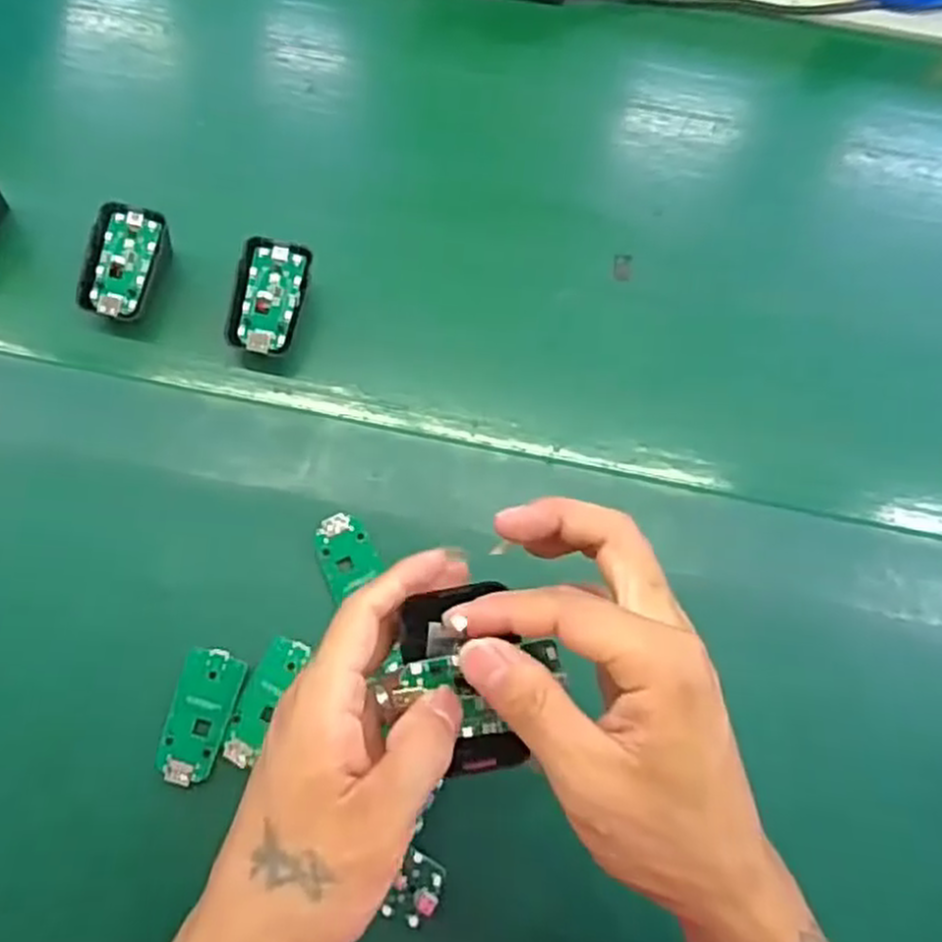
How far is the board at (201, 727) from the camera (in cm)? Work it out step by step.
Endpoints: (222, 649), (174, 786)
True size ~ 7.5 cm
Apparent size = sqrt((222 - 174)**2 + (786 - 649)**2) = 145 px
Focal length ~ 780 px
Depth = focal length * true size / apparent size = 780 * 7.5 / 145 = 40.3 cm
